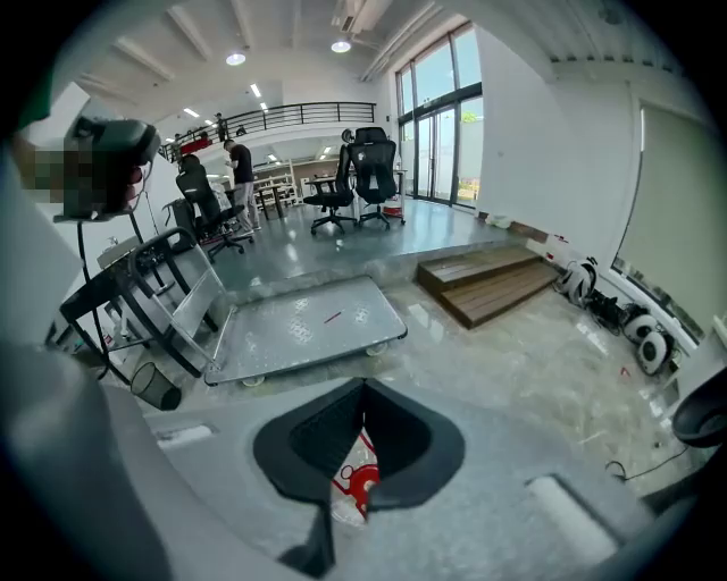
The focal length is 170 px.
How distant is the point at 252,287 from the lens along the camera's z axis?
1.10 m

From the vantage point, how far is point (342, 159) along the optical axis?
1.62 m

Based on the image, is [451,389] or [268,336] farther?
[268,336]

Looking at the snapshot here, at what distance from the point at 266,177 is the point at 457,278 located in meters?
7.52

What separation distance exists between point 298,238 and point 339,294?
123.1 centimetres

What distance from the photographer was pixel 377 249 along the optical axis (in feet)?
4.94

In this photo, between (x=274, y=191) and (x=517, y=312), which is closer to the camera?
(x=517, y=312)

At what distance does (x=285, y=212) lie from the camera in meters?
4.14

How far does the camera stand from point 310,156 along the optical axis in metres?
5.48

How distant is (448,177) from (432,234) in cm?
292.7

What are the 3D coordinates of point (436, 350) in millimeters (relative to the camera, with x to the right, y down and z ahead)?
(407, 345, 959)

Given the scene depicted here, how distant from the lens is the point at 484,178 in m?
2.35

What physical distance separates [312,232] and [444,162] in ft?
12.29

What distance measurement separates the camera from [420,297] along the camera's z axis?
4.540ft

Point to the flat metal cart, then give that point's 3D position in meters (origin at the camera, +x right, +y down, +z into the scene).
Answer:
(306,322), at (-0.361, 0.175, 0.945)

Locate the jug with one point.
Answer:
[354, 478]

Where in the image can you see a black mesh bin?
(153, 386)

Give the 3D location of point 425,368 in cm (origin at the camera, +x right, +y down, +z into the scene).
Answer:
(30.9, 41.4, 86.7)

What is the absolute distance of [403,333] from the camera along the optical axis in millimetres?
849

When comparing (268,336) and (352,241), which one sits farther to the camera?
(352,241)
